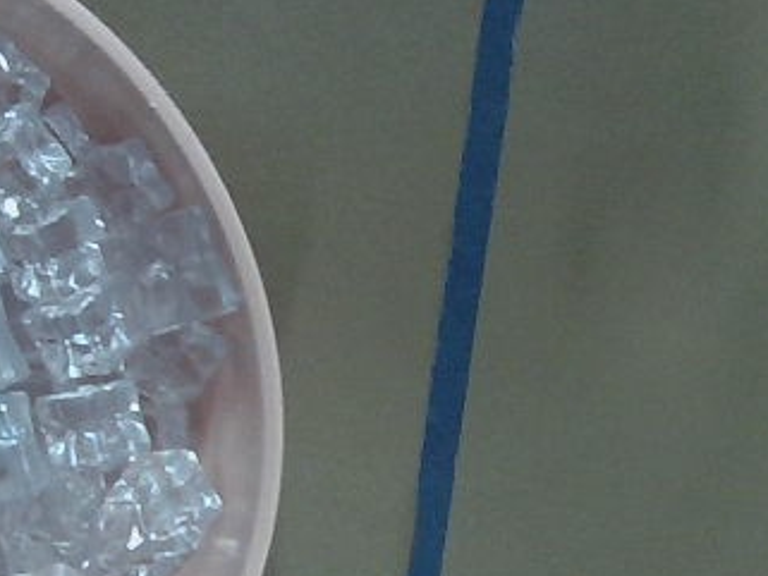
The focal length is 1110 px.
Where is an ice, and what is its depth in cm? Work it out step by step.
Position in the image: (161, 503)
Opposite edges: (109, 494), (194, 547)
Apparent span = √((194 - 109)² + (547 - 494)²) = 100 px
Actual span ≈ 2.4 cm
Depth = focal length × actual span / apparent span = 1110 × 2.4 / 100 = 26.6 cm
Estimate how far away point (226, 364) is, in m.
0.246
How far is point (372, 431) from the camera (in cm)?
30.4
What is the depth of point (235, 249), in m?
0.206
